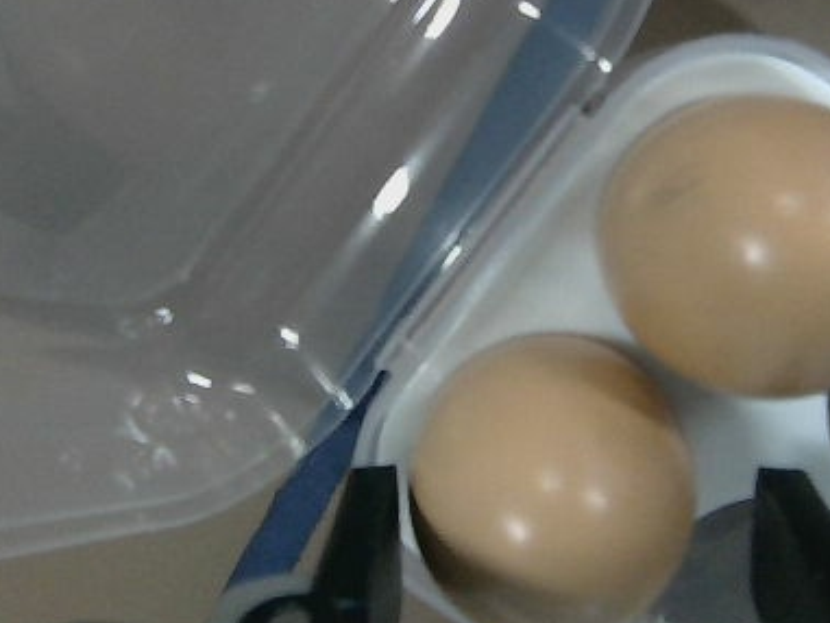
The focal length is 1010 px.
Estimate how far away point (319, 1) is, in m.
0.173
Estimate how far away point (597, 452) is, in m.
0.132
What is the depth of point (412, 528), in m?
0.148
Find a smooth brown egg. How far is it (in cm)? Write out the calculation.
Position in the image: (552, 480)
Opposite edges: (412, 490), (691, 490)
Size in pixels = 691 - 412 = 279 px
Real size ≈ 3.8 cm
Depth = focal length × real size / size in pixels = 1010 × 3.8 / 279 = 13.8 cm
